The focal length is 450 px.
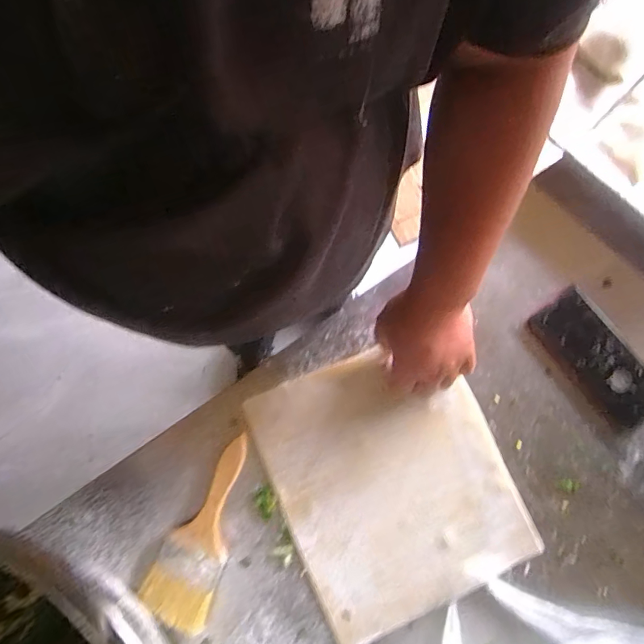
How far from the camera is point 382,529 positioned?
497 mm

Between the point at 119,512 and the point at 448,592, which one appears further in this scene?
the point at 119,512

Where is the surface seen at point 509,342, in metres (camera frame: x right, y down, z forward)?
(0.216, 0.023, 0.513)

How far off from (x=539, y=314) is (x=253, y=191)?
38.7 centimetres

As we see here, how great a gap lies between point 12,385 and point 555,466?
4.750ft

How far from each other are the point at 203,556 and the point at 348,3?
0.505 metres

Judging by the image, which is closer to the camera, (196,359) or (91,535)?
(91,535)

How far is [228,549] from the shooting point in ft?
1.653

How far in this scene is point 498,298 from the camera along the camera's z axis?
0.523 meters

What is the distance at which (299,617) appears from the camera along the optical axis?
0.494 meters

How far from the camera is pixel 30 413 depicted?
135.1cm

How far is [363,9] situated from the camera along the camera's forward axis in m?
0.175

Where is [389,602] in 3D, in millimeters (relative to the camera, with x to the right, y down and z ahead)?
(71, 291, 482)

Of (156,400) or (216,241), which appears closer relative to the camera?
(216,241)

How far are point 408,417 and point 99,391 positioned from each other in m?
1.147

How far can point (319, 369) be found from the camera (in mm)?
534

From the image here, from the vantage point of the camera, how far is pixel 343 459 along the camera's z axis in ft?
1.681

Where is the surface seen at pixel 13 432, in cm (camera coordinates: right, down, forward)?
(-84.8, 30.2, 132.4)

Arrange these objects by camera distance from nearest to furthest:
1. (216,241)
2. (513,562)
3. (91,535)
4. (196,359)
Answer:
(216,241)
(513,562)
(91,535)
(196,359)

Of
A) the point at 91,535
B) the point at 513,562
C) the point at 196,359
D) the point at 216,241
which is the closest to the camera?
the point at 216,241

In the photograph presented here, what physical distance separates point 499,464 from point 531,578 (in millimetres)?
115

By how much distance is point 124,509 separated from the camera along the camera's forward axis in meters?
0.531

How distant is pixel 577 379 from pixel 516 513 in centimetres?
16.2
